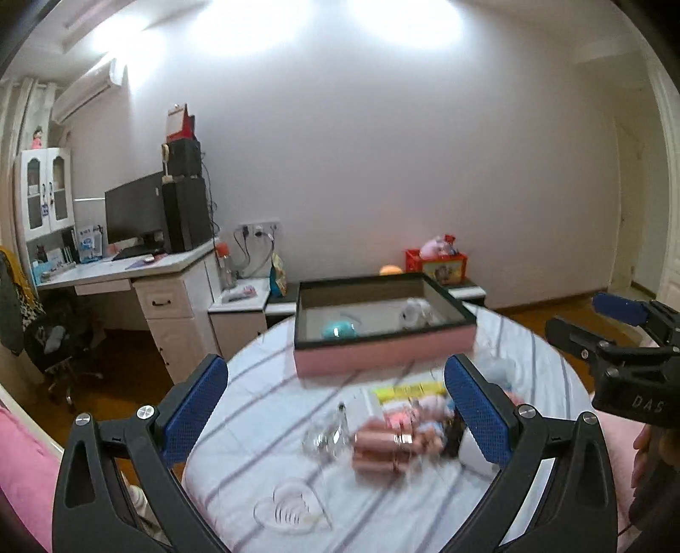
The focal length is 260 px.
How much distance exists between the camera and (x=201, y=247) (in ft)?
3.939

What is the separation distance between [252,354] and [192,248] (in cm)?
99.3

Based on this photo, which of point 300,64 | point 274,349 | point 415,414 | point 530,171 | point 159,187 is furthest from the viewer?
point 530,171

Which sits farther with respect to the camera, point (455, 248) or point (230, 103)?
point (455, 248)

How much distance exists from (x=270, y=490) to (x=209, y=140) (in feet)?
5.338

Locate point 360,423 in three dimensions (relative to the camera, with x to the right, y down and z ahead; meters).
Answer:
(0.028, 0.147, 0.238)

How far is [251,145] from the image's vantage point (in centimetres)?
129.4

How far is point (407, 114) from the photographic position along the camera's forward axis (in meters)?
1.271

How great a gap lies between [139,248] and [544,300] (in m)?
3.113

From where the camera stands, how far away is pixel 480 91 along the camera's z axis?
3.934ft

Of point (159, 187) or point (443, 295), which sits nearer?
point (443, 295)

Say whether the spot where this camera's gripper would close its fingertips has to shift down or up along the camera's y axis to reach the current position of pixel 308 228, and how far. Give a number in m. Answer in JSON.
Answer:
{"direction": "up", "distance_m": 0.329}

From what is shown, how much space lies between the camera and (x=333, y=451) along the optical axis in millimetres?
231

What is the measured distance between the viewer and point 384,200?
4.725ft

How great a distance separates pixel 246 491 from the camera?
179 millimetres

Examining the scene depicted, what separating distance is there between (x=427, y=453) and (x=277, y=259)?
129.6 cm

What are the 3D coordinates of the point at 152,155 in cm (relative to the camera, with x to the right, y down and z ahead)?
(-116.3, -80.3, 124.8)

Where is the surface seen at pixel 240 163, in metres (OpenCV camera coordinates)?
(-0.528, -0.662, 1.324)

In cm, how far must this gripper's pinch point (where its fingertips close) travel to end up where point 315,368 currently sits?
23.7

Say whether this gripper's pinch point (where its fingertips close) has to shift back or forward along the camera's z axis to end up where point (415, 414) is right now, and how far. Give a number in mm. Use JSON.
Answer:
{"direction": "forward", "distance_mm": 116}

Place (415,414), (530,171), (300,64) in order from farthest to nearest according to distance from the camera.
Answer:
(530,171) → (300,64) → (415,414)

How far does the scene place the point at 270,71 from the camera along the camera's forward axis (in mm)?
1139

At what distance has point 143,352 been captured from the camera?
1.528 meters

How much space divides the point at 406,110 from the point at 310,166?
66.8 centimetres

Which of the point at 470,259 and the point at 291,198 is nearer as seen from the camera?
the point at 291,198

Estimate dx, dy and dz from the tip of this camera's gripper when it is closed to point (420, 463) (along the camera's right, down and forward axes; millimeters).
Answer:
(88, 148, 74)

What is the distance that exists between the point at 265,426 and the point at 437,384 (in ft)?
0.725
